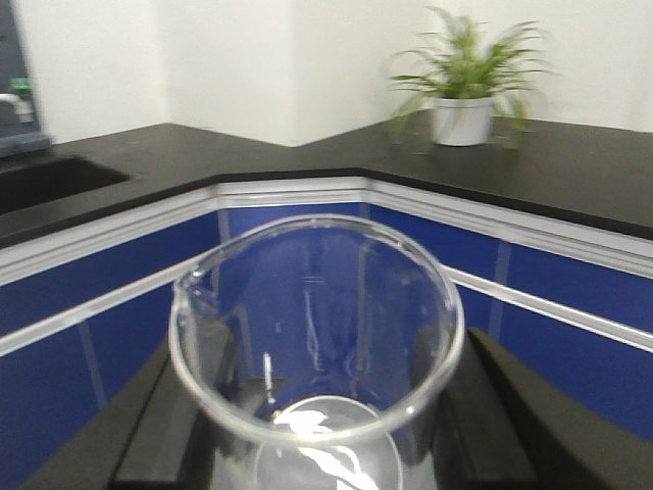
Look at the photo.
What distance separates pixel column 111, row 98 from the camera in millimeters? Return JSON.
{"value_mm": 1707}
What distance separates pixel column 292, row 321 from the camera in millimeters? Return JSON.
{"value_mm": 130}
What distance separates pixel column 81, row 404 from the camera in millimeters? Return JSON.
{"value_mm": 1158}
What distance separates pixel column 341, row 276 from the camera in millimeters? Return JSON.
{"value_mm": 130}
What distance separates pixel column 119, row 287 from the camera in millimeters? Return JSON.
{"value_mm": 1160}
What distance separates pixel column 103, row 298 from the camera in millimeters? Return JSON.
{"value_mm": 1137}
